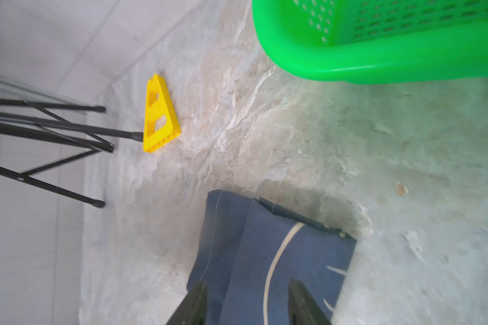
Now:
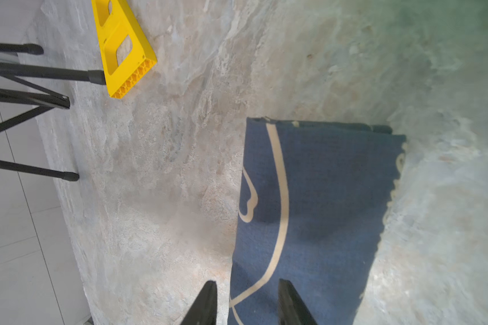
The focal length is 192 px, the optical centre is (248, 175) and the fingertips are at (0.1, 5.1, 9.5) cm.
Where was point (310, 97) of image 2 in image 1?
[274, 176]
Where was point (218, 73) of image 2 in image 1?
[218, 149]
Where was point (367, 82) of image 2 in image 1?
[307, 173]
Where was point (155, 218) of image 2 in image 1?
[156, 249]
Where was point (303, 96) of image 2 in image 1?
[269, 174]
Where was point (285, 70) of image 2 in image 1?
[260, 155]
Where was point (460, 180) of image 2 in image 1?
[364, 249]
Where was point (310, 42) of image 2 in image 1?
[275, 142]
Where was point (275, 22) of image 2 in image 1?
[256, 126]
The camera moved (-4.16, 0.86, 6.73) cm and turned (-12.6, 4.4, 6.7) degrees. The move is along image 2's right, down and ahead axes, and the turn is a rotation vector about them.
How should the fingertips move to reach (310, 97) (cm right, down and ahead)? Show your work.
In image 1: (274, 176)
Lens distortion: small
Corrected for the turn = (274, 176) rotated by (12.6, -4.4, -6.7) degrees = (257, 131)
Parallax in x = 257 - 310 = -53 px
Pixels from centre = 257 - 248 = 9 px
Depth = (focal length · move right - pixels from centre · move ahead) / parallax = (192 · (-4.16) - 9 · 6.73) / (-53) = (-798.72 - 60.57) / (-53) = -859.29 / (-53) = 16.2 cm
Right of the camera ≈ 5.3 cm
Down from the camera ≈ -6.1 cm
From the fingertips = (right, down, depth) - fingertips = (5.3, -6.1, 16.2) - (0.1, 5.1, 9.5) = (5.2, -11.2, 6.7) cm
Would the fingertips close on that exact spot? no
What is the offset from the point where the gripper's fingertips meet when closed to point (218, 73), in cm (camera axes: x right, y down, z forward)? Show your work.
In image 1: (218, 149)
Lens distortion: small, but non-square pixels can throw off triangulation
Depth ≈ 20.3 cm
Right of the camera ≈ -3.3 cm
Down from the camera ≈ -10.1 cm
From the fingertips = (right, down, depth) - fingertips = (-3.3, -10.1, 20.3) - (0.1, 5.1, 9.5) = (-3.4, -15.2, 10.8) cm
Would the fingertips close on that exact spot? no
